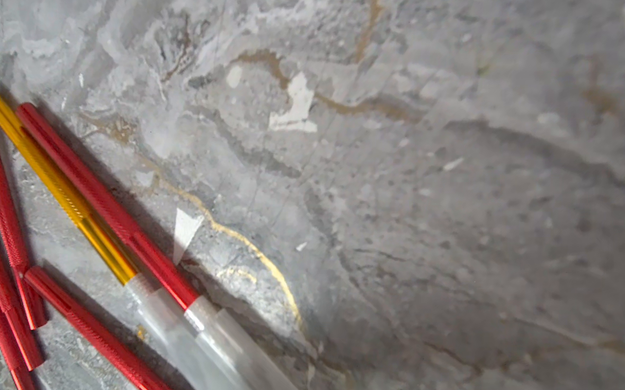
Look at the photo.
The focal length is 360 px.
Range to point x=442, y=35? 86 millimetres
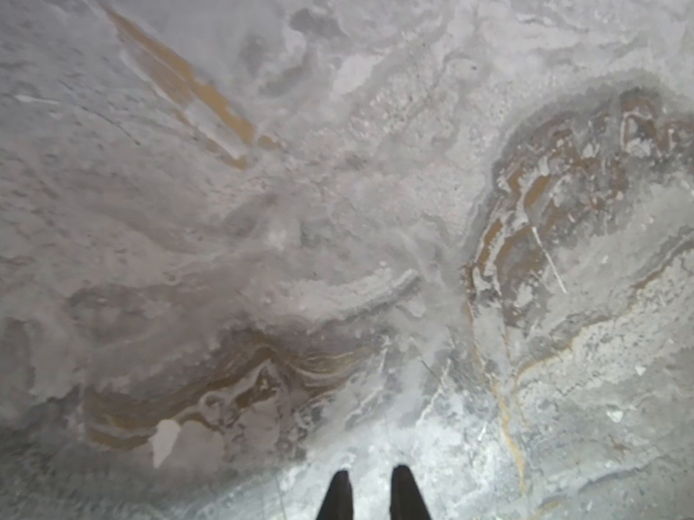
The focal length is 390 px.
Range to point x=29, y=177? 108 millimetres
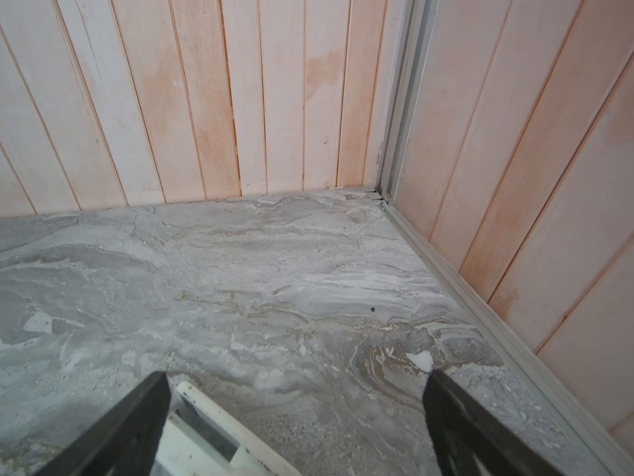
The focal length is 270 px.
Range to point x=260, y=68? 393 millimetres
